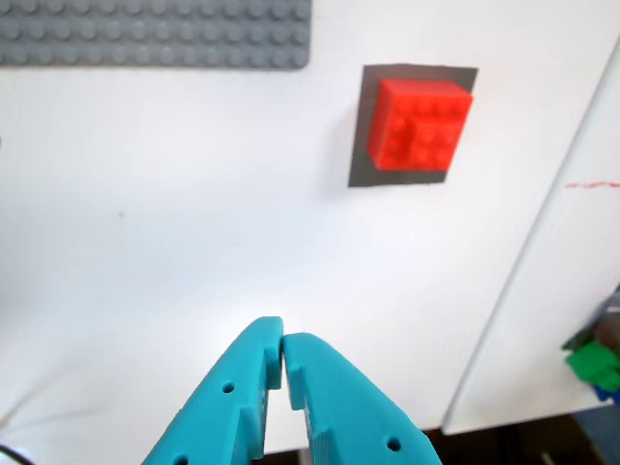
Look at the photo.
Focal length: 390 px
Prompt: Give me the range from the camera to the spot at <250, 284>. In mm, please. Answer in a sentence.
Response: From the lens, the spot at <250, 284> is about 206 millimetres away.

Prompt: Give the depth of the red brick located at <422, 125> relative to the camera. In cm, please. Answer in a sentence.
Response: The z-distance from the camera to the red brick located at <422, 125> is 13.9 centimetres.

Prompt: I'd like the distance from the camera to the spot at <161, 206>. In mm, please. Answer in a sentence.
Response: The camera is separated from the spot at <161, 206> by 170 millimetres.

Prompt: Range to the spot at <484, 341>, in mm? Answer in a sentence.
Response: Along the camera's viewing axis, the spot at <484, 341> is 275 millimetres out.

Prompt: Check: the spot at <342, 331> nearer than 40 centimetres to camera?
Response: yep

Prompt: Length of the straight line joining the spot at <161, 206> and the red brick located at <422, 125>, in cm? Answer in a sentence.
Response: The straight-line distance between the spot at <161, 206> and the red brick located at <422, 125> is 11.4 centimetres.

